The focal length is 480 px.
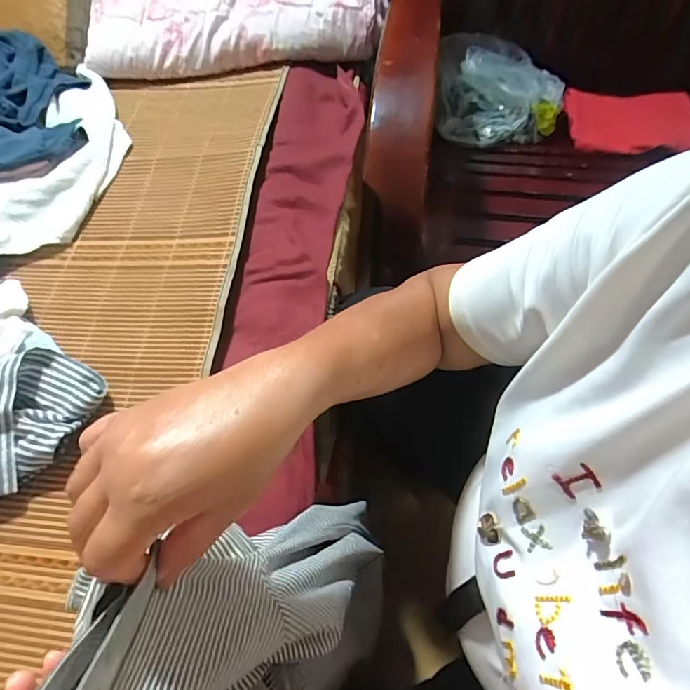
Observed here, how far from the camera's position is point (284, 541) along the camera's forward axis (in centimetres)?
38.8

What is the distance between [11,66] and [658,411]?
0.97 meters

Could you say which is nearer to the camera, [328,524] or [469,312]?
[469,312]

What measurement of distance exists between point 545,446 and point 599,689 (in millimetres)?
123

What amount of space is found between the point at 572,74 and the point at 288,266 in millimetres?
794

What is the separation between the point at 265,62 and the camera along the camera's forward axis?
0.73 m

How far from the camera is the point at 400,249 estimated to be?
0.76 meters

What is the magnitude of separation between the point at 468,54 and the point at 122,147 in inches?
22.65

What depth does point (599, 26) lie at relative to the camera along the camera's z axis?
88.4cm

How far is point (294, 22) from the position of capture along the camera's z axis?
697mm

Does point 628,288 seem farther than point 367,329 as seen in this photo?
No

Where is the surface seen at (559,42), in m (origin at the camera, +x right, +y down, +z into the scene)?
(0.402, -0.566, 0.905)

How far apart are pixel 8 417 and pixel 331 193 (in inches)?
16.87

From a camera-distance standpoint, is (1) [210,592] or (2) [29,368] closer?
(1) [210,592]

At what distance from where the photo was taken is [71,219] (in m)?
0.61

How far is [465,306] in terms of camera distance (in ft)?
1.19

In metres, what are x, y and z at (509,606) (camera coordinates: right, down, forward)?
(0.104, 0.166, 0.306)

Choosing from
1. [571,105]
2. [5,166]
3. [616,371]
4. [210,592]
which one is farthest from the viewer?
[571,105]

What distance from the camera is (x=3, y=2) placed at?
776mm

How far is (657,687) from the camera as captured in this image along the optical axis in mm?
219

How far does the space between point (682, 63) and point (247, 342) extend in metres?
0.90

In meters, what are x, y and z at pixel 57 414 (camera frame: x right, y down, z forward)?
(-0.281, 0.068, 0.474)

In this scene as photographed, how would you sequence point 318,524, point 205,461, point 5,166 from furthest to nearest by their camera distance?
point 5,166
point 318,524
point 205,461
